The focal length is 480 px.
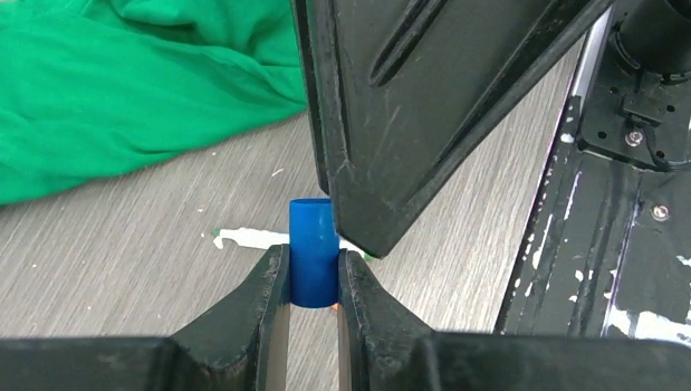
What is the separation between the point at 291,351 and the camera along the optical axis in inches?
12.01

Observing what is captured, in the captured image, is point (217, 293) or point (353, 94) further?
point (217, 293)

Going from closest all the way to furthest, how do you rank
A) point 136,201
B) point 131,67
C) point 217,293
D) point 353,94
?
point 353,94 → point 217,293 → point 136,201 → point 131,67

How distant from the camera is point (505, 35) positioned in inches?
3.68

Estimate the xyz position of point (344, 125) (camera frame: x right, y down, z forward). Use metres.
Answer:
(0.000, -0.014, 0.095)

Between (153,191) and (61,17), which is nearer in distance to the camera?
(153,191)

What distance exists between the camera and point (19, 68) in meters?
0.352

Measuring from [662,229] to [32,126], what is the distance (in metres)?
0.439

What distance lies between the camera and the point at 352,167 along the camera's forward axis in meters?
0.096

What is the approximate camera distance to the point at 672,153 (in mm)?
349

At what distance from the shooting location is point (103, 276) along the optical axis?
32.0 cm

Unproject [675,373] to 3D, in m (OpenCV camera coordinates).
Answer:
(0.023, 0.012, 0.034)

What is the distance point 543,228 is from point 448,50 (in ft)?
0.899

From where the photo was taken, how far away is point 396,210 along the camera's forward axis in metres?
0.099

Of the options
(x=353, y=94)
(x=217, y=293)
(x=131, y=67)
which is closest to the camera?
(x=353, y=94)

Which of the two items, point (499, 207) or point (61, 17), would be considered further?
point (61, 17)

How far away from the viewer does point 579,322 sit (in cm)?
31.4

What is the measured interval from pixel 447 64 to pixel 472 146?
0.68 inches

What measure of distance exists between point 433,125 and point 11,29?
1.336 ft

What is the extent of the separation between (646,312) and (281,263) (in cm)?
28.9

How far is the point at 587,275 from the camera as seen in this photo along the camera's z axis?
326 mm

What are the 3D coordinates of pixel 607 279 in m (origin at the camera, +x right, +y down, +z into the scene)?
(0.171, 0.055, 0.324)

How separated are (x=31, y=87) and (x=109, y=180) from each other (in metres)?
0.092
